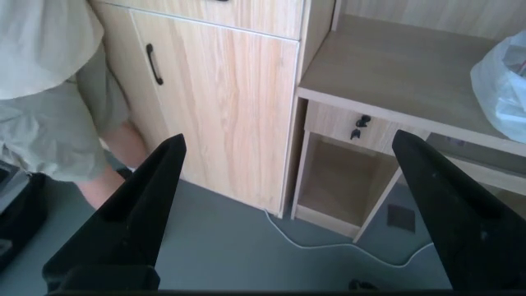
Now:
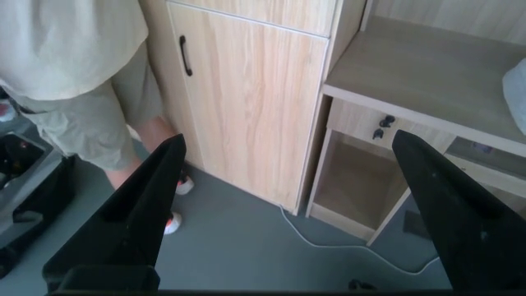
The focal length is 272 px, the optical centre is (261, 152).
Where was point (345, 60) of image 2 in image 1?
[318, 61]
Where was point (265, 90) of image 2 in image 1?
[239, 95]
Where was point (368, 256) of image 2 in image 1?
[355, 254]
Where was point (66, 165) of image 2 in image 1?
[35, 185]
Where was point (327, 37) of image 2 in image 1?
[297, 40]
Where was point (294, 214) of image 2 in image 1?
[279, 217]
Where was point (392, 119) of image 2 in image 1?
[368, 119]
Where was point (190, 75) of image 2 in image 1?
[161, 84]
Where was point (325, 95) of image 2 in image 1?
[300, 98]
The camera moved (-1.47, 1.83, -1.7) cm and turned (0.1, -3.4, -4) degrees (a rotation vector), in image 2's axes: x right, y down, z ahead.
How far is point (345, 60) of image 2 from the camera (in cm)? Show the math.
Same point in image 1: (318, 61)
Lens distortion: small
Corrected for the turn = (318, 61) rotated by (-0.1, 3.4, 4) degrees = (341, 65)
Shift in y = 65 - 60 = 5 px, too small to triangulate
Depth ~ 68.8 cm
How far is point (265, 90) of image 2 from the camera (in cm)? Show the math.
Same point in image 1: (239, 95)
Lens distortion: small
Corrected for the turn = (239, 95) rotated by (-0.1, 3.4, 4) degrees = (259, 95)
Shift in x = 259 - 265 = -6 px, too small to triangulate
Depth ~ 70.8 cm
